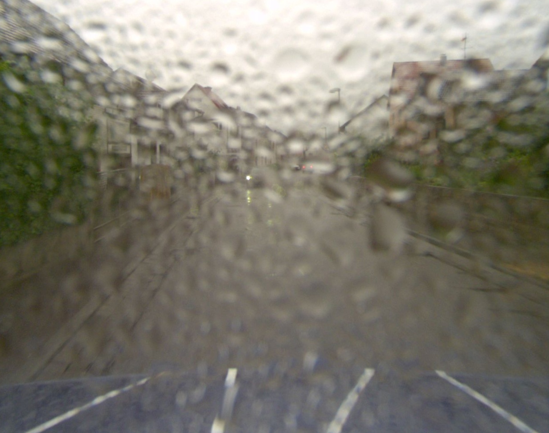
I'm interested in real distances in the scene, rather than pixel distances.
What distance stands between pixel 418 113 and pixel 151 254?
2866cm

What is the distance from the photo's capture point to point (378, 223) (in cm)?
1205

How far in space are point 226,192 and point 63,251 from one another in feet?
58.0

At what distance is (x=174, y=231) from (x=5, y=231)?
5736 mm

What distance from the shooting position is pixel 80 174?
6525 millimetres

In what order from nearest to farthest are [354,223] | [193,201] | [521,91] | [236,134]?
[354,223] → [193,201] → [521,91] → [236,134]

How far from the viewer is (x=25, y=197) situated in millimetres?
4965

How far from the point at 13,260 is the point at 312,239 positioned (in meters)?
6.08

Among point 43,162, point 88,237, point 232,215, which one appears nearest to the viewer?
point 43,162

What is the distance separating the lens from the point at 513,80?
30.4 m

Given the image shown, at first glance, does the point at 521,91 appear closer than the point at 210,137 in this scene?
Yes

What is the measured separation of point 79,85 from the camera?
13.1 m

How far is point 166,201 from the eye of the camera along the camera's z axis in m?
14.7

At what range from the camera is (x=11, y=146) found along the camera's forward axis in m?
4.49

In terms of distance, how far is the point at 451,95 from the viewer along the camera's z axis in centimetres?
2865

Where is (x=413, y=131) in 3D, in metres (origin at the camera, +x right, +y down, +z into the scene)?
(14.05, -8.93, 42.69)

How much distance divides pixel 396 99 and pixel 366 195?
109 ft

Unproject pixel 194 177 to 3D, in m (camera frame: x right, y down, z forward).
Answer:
(-4.76, -2.29, 23.26)

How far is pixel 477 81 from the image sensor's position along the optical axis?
3064 centimetres

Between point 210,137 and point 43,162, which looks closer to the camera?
point 43,162

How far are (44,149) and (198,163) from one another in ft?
64.8

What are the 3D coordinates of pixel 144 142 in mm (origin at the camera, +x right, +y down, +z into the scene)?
(-7059, -3966, 20789)

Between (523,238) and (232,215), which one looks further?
(232,215)
